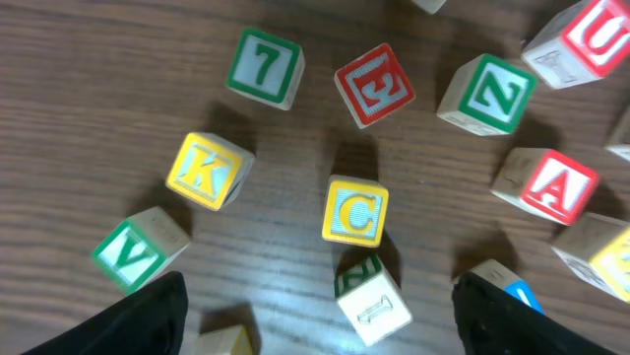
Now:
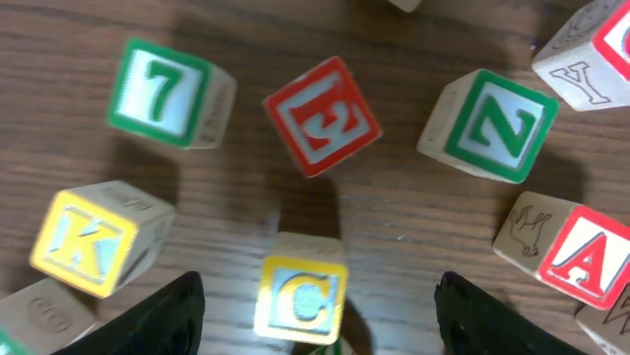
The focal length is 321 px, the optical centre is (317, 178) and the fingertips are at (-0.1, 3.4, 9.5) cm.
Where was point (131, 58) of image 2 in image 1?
[245, 41]
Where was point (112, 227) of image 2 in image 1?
[224, 159]
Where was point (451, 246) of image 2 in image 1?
[460, 188]
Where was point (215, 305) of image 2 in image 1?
[284, 231]
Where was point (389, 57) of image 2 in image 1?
[416, 46]
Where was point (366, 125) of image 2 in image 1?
[405, 90]
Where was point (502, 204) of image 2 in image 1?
[498, 157]
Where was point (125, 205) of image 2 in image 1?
[231, 145]
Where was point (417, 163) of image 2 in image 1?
[436, 124]
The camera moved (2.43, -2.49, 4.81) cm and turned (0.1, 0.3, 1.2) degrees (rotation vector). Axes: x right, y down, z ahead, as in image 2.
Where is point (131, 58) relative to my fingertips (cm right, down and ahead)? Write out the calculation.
Same point in image 1: (245, 41)
Lens distortion: small
Without the rotation = (245, 41) rotated by (-0.1, -0.3, -1.2) degrees = (240, 43)
Parallax in x = 240 - 131 = 109 px
Pixels from centre = 240 - 317 = -77 px
Depth = (focal length * move right - pixels from centre * move ahead) / parallax = (321 * 2.43 - (-77) * 4.81) / 109 = (780.03 - (-370.37)) / 109 = 1150.4 / 109 = 10.6 cm
Right of the camera = (x - centre x) * depth / focal length = (131 - 317) * 10.6 / 321 = -6.1 cm
Down from the camera = (y - centre y) * depth / focal length = (58 - 178) * 10.6 / 321 = -4.0 cm
From the fingertips = (right, down, depth) - fingertips = (-6.1, -4.0, 10.6) - (-0.1, 3.4, 9.5) = (-6.0, -7.4, 1.1) cm
Between the fingers? no
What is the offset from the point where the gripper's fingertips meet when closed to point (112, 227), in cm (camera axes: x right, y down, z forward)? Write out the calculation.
Same point in image 1: (224, 159)
Lens distortion: small
Without the rotation = (224, 159) rotated by (-0.1, -0.3, -1.2) degrees = (222, 162)
Parallax in x = 222 - 112 = 110 px
Pixels from centre = 222 - 317 = -95 px
Depth = (focal length * move right - pixels from centre * move ahead) / parallax = (321 * 2.43 - (-95) * 4.81) / 110 = (780.03 - (-456.95)) / 110 = 1236.98 / 110 = 11.2 cm
Right of the camera = (x - centre x) * depth / focal length = (112 - 317) * 11.2 / 321 = -7.2 cm
Down from the camera = (y - centre y) * depth / focal length = (227 - 178) * 11.2 / 321 = 1.7 cm
From the fingertips = (right, down, depth) - fingertips = (-7.2, 1.7, 11.2) - (-0.1, 3.4, 9.5) = (-7.1, -1.7, 1.7) cm
Between the fingers? no
